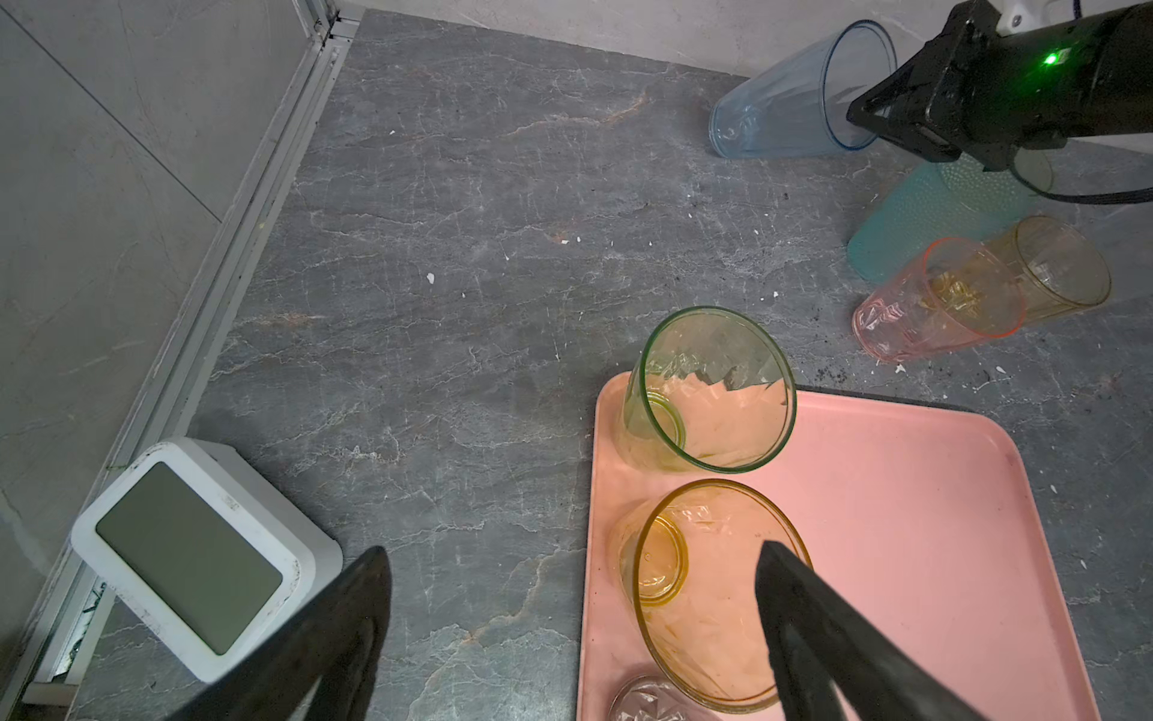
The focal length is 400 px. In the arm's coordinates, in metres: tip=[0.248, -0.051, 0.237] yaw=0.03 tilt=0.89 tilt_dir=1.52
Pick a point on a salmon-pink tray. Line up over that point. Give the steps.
Salmon-pink tray: at (898, 486)
Spot straight below the gripper: (541, 548)
Error right in the picture: about 0.303 m
Error up in the picture: about 0.040 m
Picture right, in the arm's axes = (cos(yaw), sin(yaw)) = (cos(0.03), sin(0.03)) = (1.000, 0.030)
Picture up, in the arm's axes = (-sin(yaw), cos(yaw)) = (-0.030, 1.000)
Move = error right * picture right + error up * picture up = 0.303 * (1.000, 0.030) + 0.040 * (-0.030, 1.000) = (0.302, 0.049) m
Target = tip + move = (0.248, -0.051) + (0.302, 0.049) = (0.550, -0.002) m
Distance to move = sqrt(0.302^2 + 0.049^2) = 0.306 m
Lined up before the move (within 0.02 m)? 0.306 >= 0.02, so no
